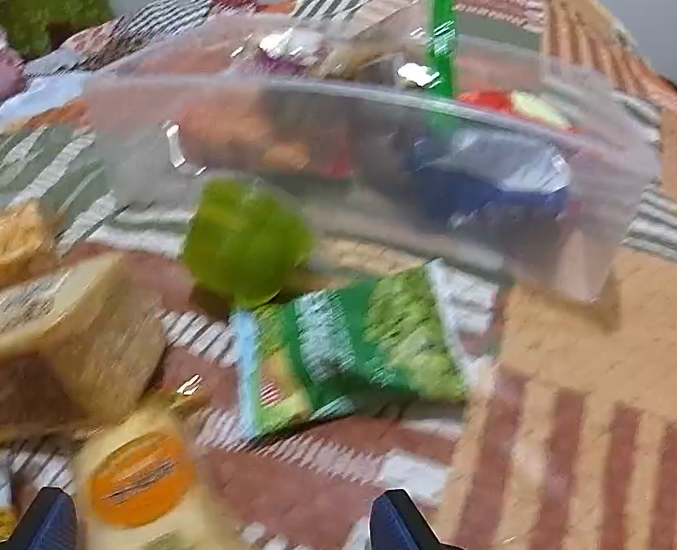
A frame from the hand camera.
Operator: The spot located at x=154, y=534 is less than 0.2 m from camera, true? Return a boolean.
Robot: true
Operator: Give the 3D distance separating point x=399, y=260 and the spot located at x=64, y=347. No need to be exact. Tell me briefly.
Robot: About 0.14 m.
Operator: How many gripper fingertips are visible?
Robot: Two
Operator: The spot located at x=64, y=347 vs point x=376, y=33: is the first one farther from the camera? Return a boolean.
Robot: false
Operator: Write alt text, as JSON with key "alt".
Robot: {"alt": "A clear plastic bin and several packaged items on a patterned fabric, seen from above a gripper."}
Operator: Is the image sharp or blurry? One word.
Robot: Blurry
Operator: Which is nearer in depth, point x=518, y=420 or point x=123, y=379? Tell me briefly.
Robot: Should be point x=123, y=379.
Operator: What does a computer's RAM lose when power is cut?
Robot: Its stored data
